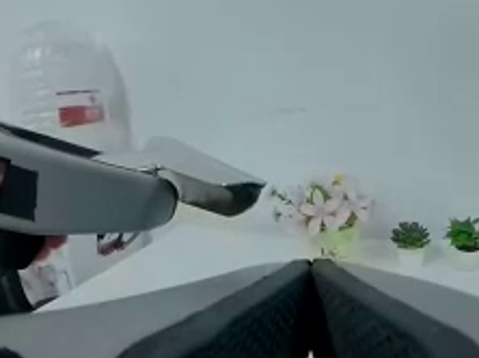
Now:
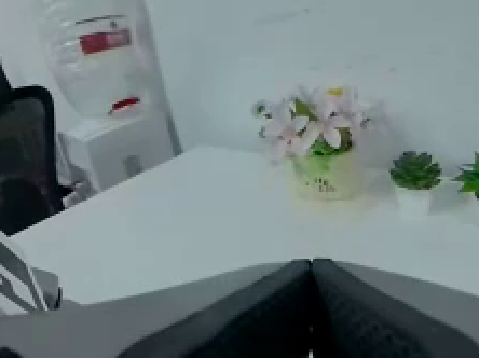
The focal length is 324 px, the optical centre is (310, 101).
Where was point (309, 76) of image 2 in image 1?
[301, 165]
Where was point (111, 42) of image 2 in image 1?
[89, 116]
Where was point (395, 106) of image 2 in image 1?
[377, 187]
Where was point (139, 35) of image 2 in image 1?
[112, 111]
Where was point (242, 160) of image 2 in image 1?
[236, 239]
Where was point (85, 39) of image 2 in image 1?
[64, 112]
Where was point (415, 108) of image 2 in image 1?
[393, 189]
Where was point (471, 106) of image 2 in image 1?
[436, 185]
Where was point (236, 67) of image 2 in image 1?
[226, 152]
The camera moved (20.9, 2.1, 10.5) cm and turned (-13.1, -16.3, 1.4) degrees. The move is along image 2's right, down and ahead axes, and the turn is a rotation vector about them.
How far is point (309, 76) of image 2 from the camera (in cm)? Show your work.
Same point in image 1: (301, 165)
Lens distortion: small
Corrected for the turn = (301, 165) rotated by (13.1, 16.3, -1.4) degrees = (395, 90)
Disparity in x = 395 - 309 = 86 px
Pixels from centre = 395 - 310 = 85 px
Depth = (focal length × move right - pixels from centre × move ahead) / disparity = (324 × 20.9 - 85 × 10.5) / 86 = (6771.6 - 892.5) / 86 = 5879.1 / 86 = 68.4 cm
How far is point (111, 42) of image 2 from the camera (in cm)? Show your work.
Same point in image 1: (89, 116)
Lens distortion: too large to triangulate
Estimated depth ≈ 88.1 cm
